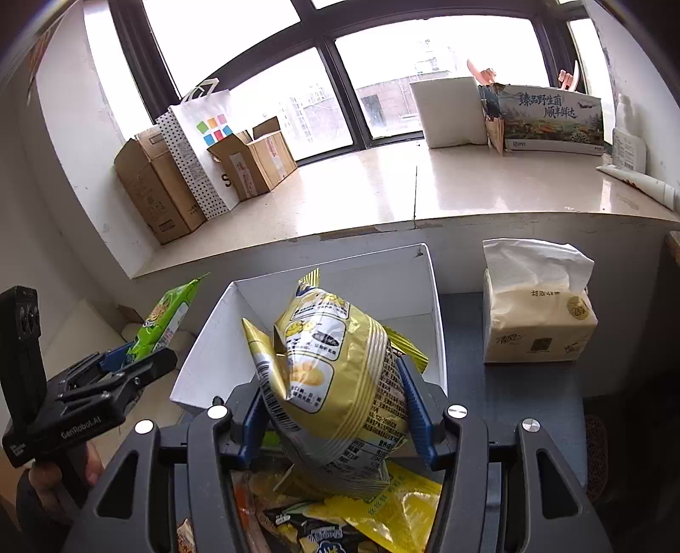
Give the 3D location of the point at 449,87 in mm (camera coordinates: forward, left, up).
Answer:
(418, -262, 474)

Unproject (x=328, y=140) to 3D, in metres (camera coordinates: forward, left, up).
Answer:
(0.805, 0.024, 0.540)

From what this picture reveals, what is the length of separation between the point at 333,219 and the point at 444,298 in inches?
8.34

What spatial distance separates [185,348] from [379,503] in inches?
31.84

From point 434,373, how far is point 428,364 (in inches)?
0.66

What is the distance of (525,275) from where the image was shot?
22.4 centimetres

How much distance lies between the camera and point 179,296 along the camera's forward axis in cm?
18.4

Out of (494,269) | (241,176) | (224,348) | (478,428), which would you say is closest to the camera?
(478,428)

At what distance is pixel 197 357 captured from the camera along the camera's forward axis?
29.5 centimetres

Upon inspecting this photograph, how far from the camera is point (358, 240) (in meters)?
0.366

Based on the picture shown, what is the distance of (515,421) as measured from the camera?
207 mm

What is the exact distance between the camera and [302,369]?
82mm

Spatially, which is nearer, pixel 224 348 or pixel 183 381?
pixel 183 381

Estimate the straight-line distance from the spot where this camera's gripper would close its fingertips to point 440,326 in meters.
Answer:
0.111

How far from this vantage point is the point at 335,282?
0.346 meters

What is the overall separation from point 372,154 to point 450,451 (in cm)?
74.9

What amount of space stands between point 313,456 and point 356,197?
0.428 m

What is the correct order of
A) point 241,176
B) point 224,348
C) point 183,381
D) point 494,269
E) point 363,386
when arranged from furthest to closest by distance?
point 241,176
point 224,348
point 183,381
point 494,269
point 363,386

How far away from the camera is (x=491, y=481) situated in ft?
0.569

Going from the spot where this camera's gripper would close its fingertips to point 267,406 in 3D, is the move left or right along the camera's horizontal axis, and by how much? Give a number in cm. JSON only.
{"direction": "left", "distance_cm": 2.6}

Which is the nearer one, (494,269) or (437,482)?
(437,482)

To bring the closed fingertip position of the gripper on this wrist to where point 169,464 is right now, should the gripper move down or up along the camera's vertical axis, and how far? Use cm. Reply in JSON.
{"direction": "down", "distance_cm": 2.0}

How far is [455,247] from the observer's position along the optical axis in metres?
0.324

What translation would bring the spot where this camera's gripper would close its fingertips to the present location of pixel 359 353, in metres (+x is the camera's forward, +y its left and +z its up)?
(-0.038, -0.007, 0.015)

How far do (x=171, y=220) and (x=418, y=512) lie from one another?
934 millimetres

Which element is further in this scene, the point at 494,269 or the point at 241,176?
the point at 241,176

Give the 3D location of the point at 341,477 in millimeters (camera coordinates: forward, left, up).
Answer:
(96, -3, -82)
